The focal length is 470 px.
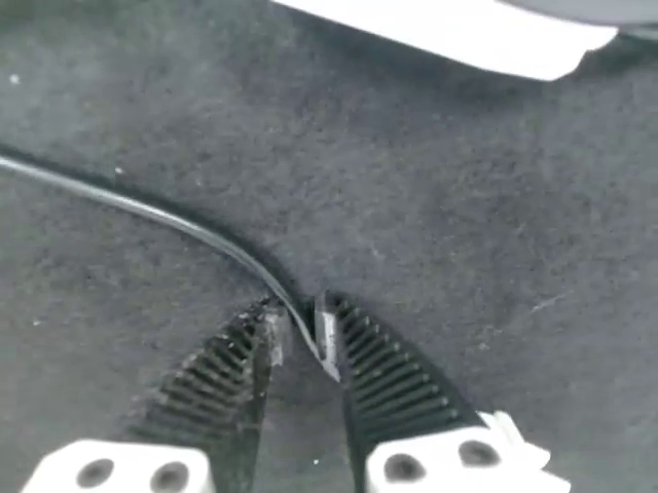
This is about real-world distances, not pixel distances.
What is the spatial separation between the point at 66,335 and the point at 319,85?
0.083 m

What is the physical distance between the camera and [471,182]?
0.348 feet

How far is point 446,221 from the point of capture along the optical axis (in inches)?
4.33

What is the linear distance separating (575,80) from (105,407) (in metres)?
0.137

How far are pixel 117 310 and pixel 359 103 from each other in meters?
0.073

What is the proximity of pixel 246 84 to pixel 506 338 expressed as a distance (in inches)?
3.71

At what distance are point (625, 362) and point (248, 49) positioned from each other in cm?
13.5

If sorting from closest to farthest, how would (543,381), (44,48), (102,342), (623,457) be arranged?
(44,48) < (102,342) < (543,381) < (623,457)

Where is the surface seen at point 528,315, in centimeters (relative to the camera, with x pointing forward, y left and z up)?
(12.5, -5.5, -2.0)

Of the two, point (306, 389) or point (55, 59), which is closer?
point (55, 59)

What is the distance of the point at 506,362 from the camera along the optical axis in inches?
5.20

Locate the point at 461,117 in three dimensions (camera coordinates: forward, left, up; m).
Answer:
(0.099, -0.029, 0.026)

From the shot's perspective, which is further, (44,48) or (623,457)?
(623,457)

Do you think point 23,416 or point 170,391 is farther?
point 23,416

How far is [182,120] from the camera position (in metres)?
0.093

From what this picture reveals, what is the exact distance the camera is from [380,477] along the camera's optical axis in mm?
73

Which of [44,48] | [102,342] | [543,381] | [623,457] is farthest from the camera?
[623,457]

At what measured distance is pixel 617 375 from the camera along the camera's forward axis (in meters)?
0.140

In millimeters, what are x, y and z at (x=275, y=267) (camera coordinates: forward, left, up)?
(110, 11, -7)

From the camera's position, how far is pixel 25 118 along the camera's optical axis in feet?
0.294

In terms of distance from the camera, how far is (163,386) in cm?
9.3

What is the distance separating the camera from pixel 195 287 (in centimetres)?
11.0

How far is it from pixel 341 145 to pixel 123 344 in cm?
7.2
